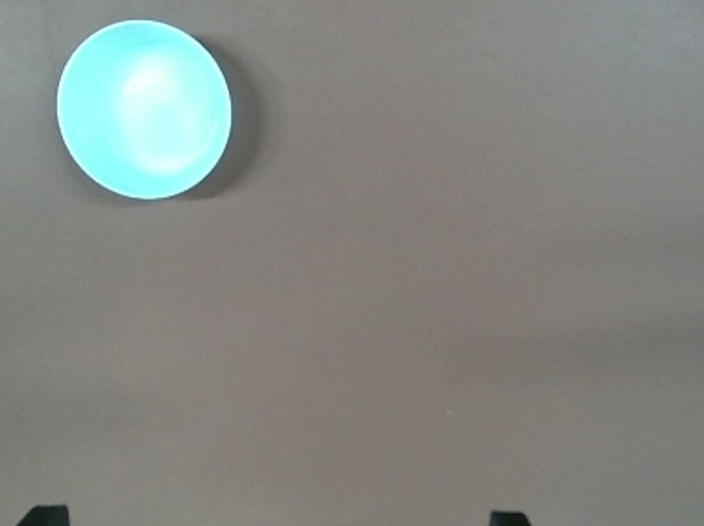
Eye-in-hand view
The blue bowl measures 11.9cm across.
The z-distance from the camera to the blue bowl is 52.4cm.
